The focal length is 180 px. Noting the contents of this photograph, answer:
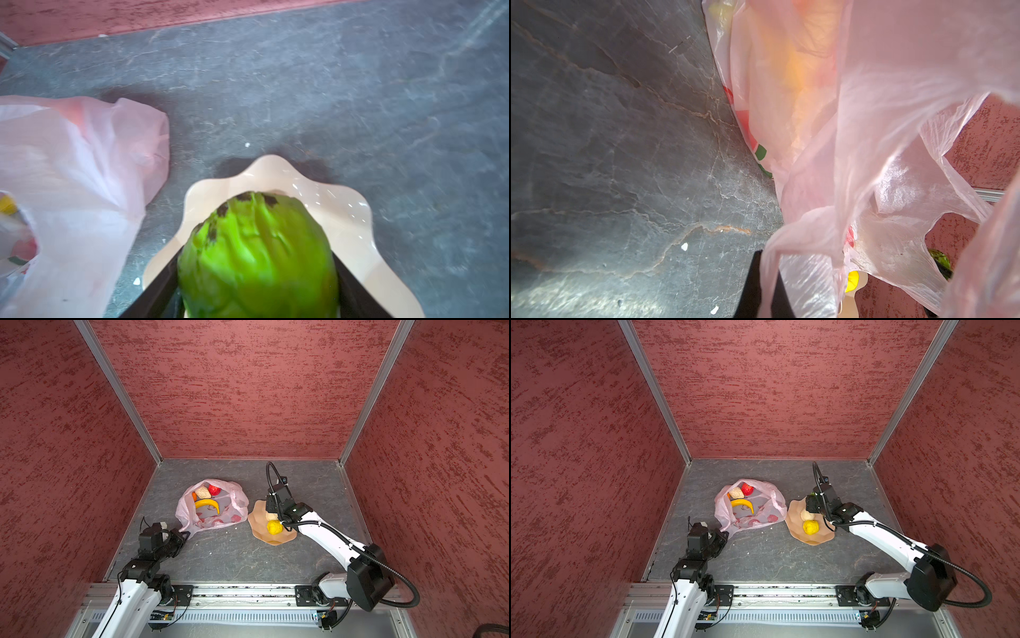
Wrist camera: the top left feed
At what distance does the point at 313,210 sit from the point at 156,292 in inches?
7.08

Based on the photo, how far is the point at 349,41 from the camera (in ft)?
1.057

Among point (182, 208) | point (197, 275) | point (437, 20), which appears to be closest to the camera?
point (197, 275)

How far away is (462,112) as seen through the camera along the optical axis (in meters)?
0.253

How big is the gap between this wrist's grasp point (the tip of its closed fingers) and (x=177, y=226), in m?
0.208

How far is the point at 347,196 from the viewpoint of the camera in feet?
0.602

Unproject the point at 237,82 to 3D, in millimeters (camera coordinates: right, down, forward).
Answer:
(-24, -125, 332)

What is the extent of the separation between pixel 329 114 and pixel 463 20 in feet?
0.909

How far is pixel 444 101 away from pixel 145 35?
581mm

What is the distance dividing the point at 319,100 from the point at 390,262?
0.226 meters

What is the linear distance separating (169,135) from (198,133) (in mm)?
56

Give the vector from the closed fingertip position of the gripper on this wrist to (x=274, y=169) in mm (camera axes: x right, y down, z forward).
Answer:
(29, -34, 114)

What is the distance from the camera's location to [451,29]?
297 millimetres

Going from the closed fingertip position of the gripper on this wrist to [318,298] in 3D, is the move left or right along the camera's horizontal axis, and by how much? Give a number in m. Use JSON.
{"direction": "right", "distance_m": 0.026}

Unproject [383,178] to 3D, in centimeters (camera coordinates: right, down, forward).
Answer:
(17.9, 3.1, 24.2)

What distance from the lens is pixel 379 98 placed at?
279 millimetres

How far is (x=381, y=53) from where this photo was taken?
304 millimetres

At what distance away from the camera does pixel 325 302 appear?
0.066 m

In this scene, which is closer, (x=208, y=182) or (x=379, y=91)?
(x=208, y=182)

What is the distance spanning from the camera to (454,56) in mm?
281

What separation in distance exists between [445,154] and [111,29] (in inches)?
27.68

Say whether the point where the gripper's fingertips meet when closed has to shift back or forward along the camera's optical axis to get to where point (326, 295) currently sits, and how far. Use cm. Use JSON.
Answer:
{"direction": "back", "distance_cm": 2.7}

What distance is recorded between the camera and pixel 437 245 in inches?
8.29

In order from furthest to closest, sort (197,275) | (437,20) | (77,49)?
(77,49)
(437,20)
(197,275)

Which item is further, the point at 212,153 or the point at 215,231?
the point at 212,153

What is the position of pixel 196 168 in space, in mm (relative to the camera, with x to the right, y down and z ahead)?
(-88, 21, 291)

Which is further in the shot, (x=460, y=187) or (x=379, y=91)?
(x=379, y=91)
